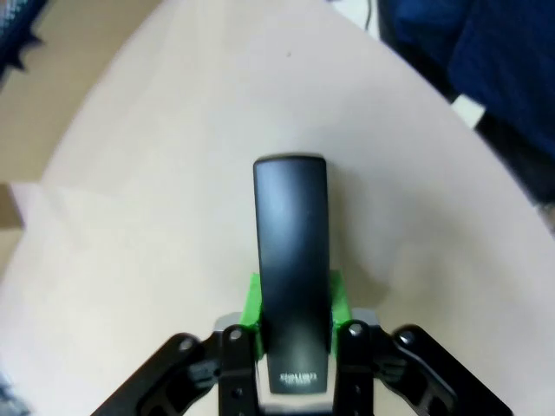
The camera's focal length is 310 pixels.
From the camera, point 137,34 is more distant than point 341,75 by 0.03 metres.
Comparing point 266,172 with point 187,74, the nearer to the camera is point 266,172.
The real-world distance between point 243,56 and point 16,173 is approximately 0.22 metres.
As for point 16,173 and point 515,399, the farther away is point 16,173.
The distance of point 515,399 from point 266,172 is about 0.24 metres.
Point 243,56 is at a depth of 0.19 metres.
